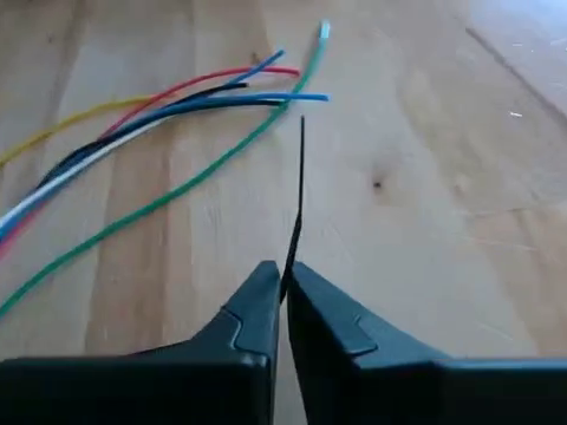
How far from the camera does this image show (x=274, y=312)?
0.07 metres

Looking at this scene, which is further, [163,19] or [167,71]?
[163,19]

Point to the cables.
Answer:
(104, 149)

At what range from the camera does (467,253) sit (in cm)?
11.8

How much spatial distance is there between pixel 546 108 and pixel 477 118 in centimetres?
2.2

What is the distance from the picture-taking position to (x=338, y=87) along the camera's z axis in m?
0.17

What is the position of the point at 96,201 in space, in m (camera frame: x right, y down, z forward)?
(-0.082, -0.005, 0.161)

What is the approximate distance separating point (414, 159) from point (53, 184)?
16.0 centimetres

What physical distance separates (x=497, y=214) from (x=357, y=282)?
49 mm

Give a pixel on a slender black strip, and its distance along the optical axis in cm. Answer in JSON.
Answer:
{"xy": [300, 188], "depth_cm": 14.4}

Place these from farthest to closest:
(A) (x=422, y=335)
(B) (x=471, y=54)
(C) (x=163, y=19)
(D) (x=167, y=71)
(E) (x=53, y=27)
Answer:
(E) (x=53, y=27) > (C) (x=163, y=19) > (D) (x=167, y=71) > (B) (x=471, y=54) > (A) (x=422, y=335)

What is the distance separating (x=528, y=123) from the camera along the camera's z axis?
0.468 ft

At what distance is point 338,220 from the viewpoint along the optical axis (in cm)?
13.3

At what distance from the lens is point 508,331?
0.10m

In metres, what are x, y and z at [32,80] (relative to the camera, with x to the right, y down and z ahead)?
(-0.168, -0.089, 0.241)

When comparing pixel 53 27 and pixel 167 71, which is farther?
pixel 53 27

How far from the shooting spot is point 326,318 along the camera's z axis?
0.07 metres

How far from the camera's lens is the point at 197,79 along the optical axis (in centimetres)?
20.1

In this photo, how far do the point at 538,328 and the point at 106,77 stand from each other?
23.8cm
